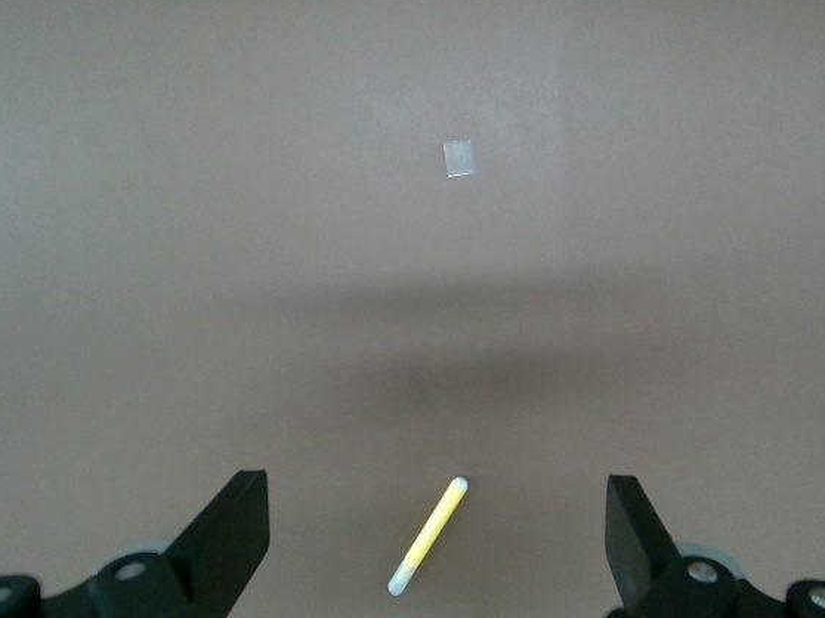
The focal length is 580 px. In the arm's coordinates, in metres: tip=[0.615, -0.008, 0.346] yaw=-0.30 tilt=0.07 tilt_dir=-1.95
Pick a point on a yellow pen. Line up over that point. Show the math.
Yellow pen: pixel (459, 485)
Where the gripper would land: (465, 276)
Offset right in the picture ≈ -0.011 m
Offset up in the picture ≈ -0.196 m
Picture right, in the arm's axes = (cos(yaw), sin(yaw)) = (cos(-0.30), sin(-0.30)) = (0.955, -0.296)
Picture up, in the arm's axes = (-sin(yaw), cos(yaw)) = (0.296, 0.955)
Move = offset right * picture right + offset up * picture up = -0.011 * (0.955, -0.296) + (-0.196) * (0.296, 0.955) = (-0.069, -0.184) m
Target = tip + move = (0.615, -0.008) + (-0.069, -0.184) = (0.546, -0.192) m
Distance to move = sqrt((-0.069)^2 + (-0.184)^2) = 0.197 m
Lined up before moving (within 0.02 m)? 0.197 >= 0.02, so no
